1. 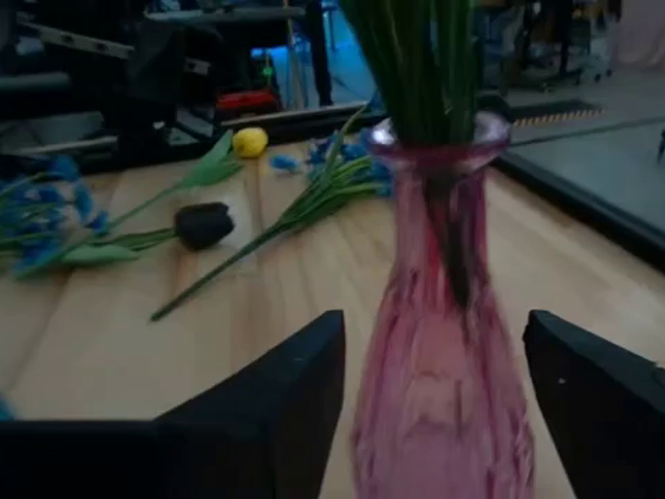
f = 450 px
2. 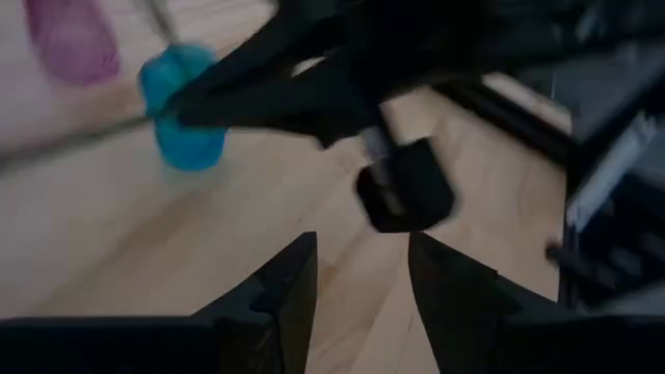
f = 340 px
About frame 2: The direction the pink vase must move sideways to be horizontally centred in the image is right.
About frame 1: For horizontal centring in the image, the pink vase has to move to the left.
